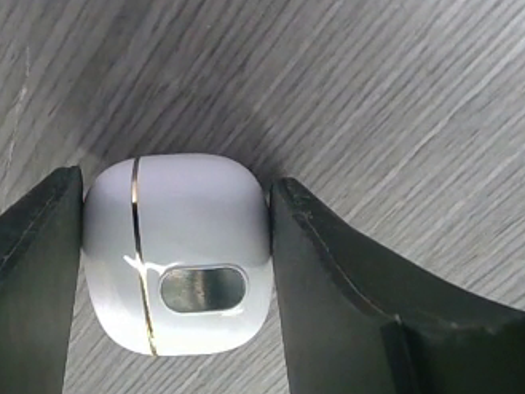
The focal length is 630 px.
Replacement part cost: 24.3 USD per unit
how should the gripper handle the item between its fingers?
Gently, to avoid scratching the shell

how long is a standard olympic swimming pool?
An Olympic swimming pool is 50 metres long.

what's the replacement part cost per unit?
The replacement part costs 24.3 USD per unit.

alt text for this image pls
Gripper fingers around a shiny white case on a grey wood-grain surface.

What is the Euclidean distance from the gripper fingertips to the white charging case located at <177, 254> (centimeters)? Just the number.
1.8

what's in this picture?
A glossy white rounded case with a gold seam sits between two dark gripper fingers over a grey wood-grain surface.

